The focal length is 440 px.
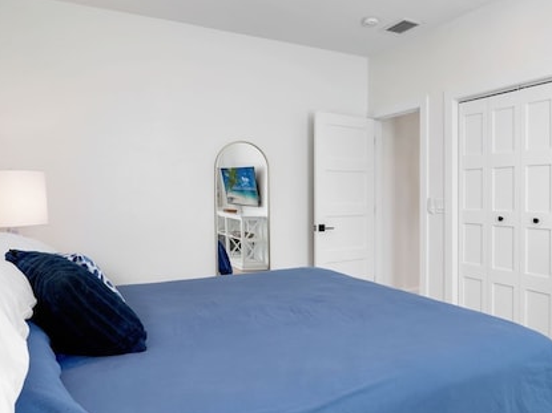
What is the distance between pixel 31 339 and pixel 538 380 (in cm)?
155

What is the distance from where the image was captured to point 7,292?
112 centimetres

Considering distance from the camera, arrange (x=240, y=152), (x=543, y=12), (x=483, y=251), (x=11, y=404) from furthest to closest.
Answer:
(x=240, y=152) → (x=483, y=251) → (x=543, y=12) → (x=11, y=404)

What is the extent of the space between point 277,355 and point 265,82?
3202mm

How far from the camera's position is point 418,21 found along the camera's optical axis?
355cm

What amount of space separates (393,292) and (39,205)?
2216 millimetres

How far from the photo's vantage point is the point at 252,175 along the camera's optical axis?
4.06 m

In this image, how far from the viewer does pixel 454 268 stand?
357cm

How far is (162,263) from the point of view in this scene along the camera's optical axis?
12.4ft

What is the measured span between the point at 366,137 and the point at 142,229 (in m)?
2.32

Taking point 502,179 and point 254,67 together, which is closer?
point 502,179

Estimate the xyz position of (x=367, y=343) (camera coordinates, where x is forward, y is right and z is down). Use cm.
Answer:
(146, 31, 46)

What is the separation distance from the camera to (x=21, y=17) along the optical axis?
11.1 ft

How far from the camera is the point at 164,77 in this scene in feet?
12.4

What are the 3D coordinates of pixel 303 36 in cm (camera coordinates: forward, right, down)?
(402, 27, -158)

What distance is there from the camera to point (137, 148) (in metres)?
3.70

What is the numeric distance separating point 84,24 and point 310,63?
77.9 inches

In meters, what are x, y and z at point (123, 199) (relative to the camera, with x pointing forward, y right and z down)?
(3.65, -1.19, -0.06)

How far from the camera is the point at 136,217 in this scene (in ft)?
12.1

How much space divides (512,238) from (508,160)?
594 mm

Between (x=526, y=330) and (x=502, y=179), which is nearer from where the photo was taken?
(x=526, y=330)

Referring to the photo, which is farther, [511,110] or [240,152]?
[240,152]

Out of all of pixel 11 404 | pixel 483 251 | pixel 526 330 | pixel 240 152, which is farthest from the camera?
pixel 240 152
